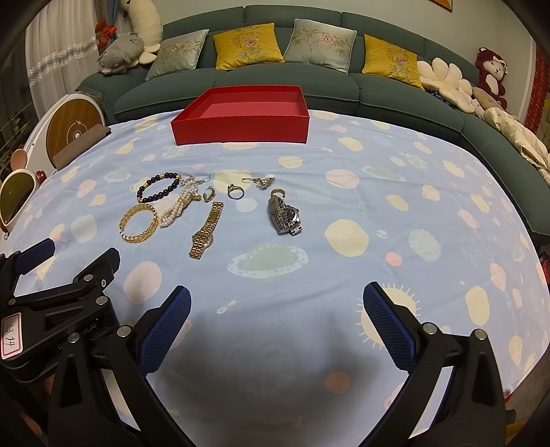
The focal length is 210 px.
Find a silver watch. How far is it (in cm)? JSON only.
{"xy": [285, 218], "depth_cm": 21.9}
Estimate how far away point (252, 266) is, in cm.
19.2
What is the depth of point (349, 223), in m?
0.225
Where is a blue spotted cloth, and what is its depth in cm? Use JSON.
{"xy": [277, 357], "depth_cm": 13.8}
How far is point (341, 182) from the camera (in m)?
0.272
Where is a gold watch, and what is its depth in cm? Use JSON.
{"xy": [203, 238], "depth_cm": 21.1}
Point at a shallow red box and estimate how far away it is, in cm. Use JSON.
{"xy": [253, 103], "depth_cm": 47.6}
